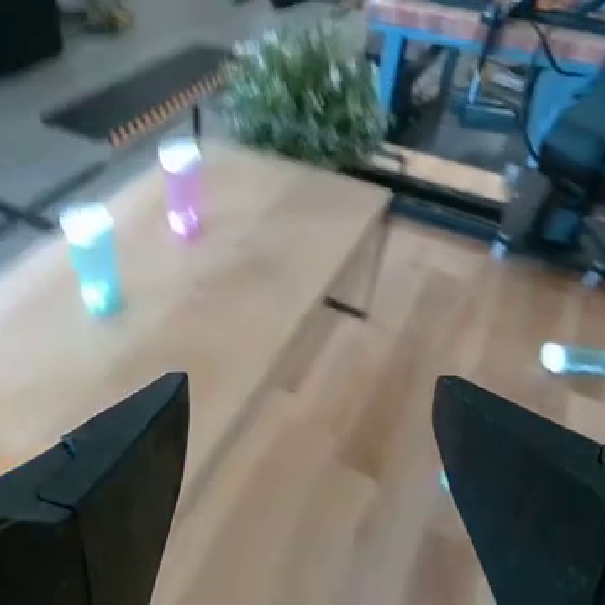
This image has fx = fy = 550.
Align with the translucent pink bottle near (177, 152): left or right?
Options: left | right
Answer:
left
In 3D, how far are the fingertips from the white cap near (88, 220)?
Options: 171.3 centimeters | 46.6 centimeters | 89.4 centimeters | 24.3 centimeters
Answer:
24.3 centimeters
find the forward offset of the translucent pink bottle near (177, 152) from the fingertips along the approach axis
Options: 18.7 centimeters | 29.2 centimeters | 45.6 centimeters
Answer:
29.2 centimeters
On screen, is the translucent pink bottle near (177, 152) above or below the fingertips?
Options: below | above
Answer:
above
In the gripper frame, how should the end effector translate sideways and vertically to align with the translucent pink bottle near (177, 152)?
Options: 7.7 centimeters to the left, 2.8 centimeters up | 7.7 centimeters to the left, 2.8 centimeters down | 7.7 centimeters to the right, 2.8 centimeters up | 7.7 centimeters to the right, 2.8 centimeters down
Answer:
7.7 centimeters to the left, 2.8 centimeters up
